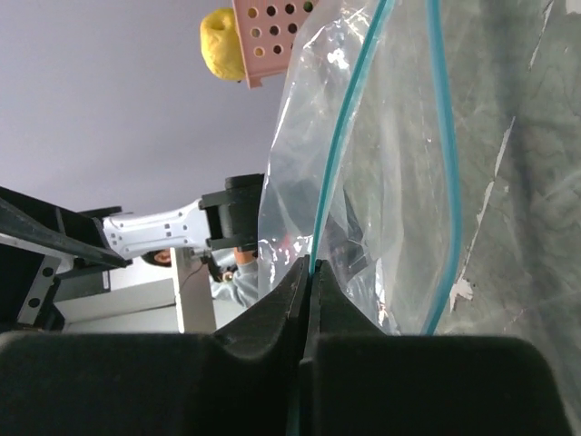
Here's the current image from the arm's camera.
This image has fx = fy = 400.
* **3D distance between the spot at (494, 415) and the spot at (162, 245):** 21.0 in
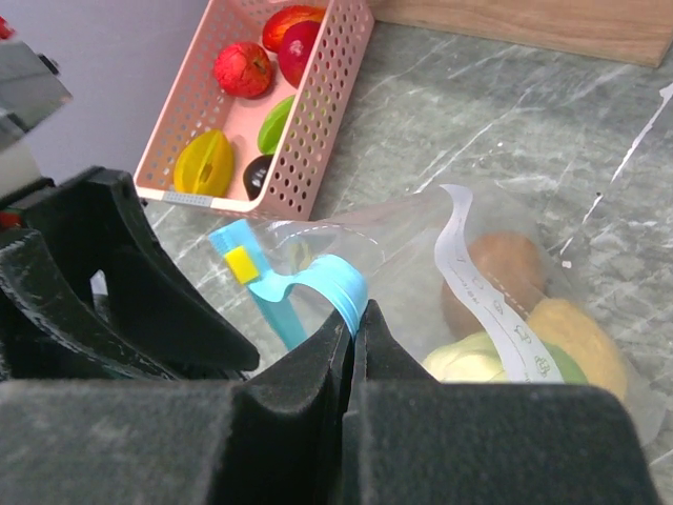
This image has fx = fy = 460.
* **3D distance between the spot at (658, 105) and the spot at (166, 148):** 20.1 in
